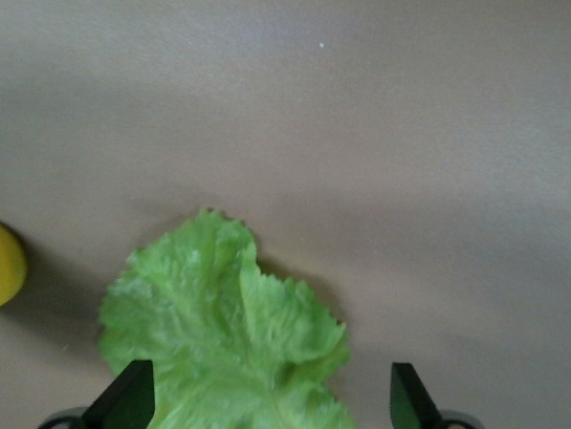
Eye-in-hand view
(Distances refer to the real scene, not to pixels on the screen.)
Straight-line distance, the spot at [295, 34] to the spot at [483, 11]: 8.2 cm.
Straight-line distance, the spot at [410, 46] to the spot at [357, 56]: 2.3 cm.
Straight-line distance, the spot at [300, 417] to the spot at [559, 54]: 20.9 cm.
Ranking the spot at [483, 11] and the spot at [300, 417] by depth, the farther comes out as the spot at [300, 417].
